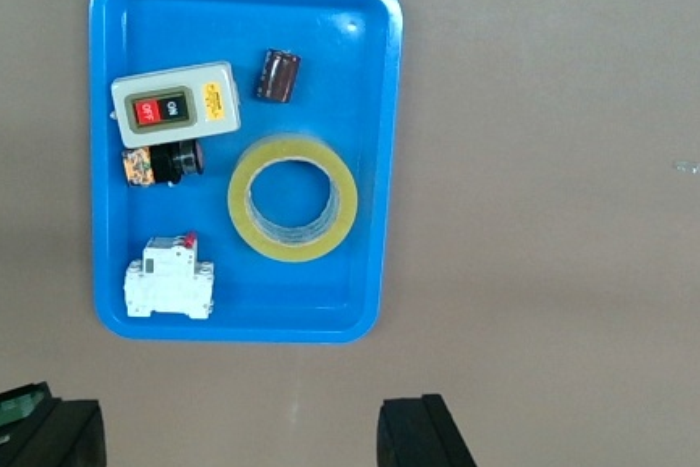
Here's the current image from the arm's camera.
Input: Which would you need a bigger bag to carry, the blue tray at (x=156, y=16) or the tape?
Output: the blue tray
Input: Pushing the blue tray at (x=156, y=16) from its left side in the image, would it travel toward the edge or the middle of the photo?
Output: the middle
Input: A slot cut to match the width of the tape is used for the blue tray at (x=156, y=16). Is the slot too narrow or too wide for it?
Output: too narrow
Input: To centre the blue tray at (x=156, y=16) in a zoomed-in view, which direction should the view window pan, right or left?
Output: left
